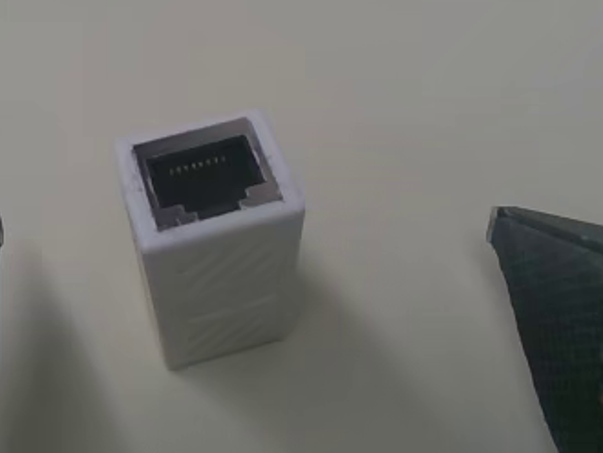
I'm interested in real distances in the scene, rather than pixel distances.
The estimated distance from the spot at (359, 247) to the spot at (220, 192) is 3 centimetres.
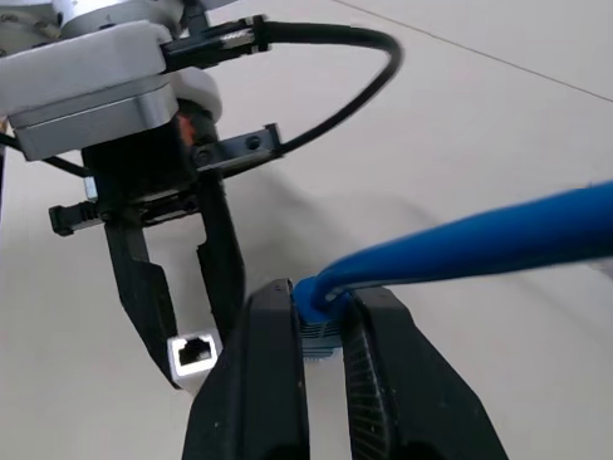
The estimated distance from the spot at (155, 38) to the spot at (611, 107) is 29 centimetres.
